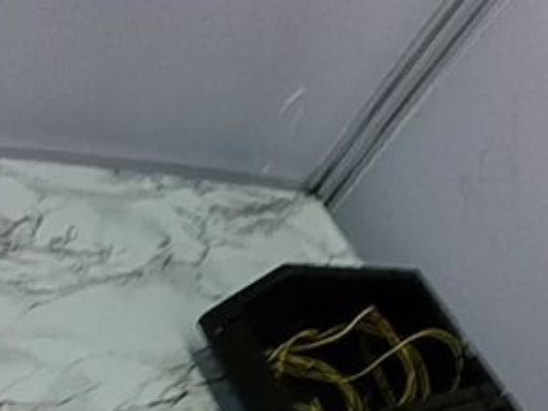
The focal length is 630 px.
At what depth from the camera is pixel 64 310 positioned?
376 millimetres

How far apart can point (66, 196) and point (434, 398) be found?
0.300m

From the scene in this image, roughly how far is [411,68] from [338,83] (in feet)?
0.262

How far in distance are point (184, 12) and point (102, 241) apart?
0.192 metres

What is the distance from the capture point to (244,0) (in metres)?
0.511

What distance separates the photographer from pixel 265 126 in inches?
24.64

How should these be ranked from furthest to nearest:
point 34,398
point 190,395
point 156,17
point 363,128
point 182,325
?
point 363,128, point 156,17, point 182,325, point 190,395, point 34,398

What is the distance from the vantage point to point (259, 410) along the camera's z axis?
0.354 m

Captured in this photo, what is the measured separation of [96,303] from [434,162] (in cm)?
38.4

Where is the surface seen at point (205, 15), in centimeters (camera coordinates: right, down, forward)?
(-5.8, -15.6, 50.6)

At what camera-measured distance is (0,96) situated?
46.3 centimetres

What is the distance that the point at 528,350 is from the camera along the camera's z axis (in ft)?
1.756

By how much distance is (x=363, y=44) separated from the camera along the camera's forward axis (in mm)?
609

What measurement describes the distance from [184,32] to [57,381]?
298 millimetres

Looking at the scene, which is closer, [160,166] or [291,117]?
[160,166]

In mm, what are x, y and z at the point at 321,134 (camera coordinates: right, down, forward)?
(50, -76, 671)

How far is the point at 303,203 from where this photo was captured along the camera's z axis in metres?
0.649

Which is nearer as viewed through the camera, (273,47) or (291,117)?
(273,47)

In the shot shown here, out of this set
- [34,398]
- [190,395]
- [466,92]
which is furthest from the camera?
[466,92]

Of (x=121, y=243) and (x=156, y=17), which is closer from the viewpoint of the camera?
(x=121, y=243)

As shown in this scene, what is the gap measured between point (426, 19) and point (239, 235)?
0.961 ft

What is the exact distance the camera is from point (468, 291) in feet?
1.937

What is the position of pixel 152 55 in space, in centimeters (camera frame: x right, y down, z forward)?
(-10.0, -12.4, 50.8)
